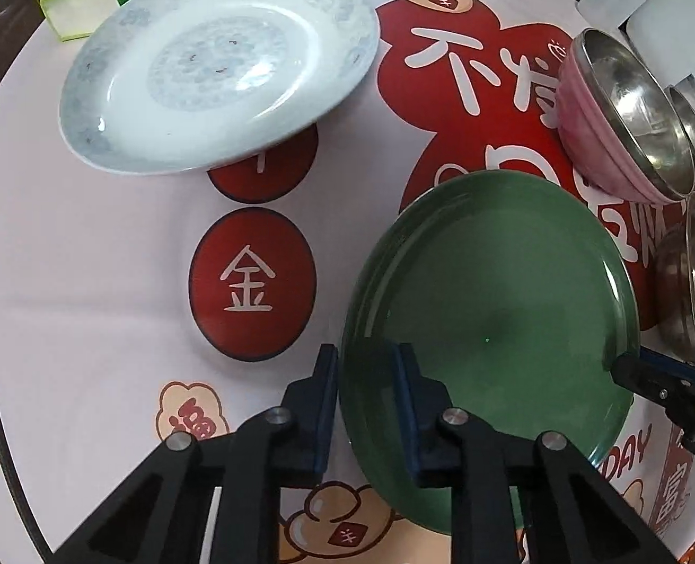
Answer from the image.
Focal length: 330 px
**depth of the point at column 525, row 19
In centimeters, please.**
19.5 centimeters

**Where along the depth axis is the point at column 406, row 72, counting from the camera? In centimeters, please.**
16.1 centimeters

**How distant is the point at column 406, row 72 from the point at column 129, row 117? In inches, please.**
6.3 inches

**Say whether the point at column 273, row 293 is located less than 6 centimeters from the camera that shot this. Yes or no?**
no

